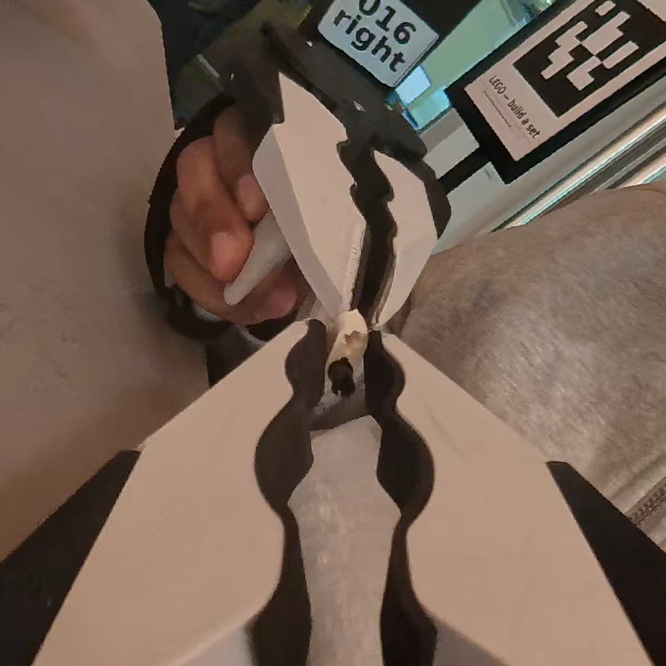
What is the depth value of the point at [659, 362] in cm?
That's 25.9 cm.
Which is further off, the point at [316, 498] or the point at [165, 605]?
The point at [316, 498] is farther.
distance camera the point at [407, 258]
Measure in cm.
Depth: 17.5 cm.
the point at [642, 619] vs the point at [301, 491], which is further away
That would be the point at [301, 491].
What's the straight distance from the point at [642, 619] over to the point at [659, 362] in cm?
My estimate is 21.8 cm.
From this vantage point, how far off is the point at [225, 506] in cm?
Depth: 8.4 cm.
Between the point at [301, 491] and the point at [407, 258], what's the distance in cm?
Around 11.6 cm.
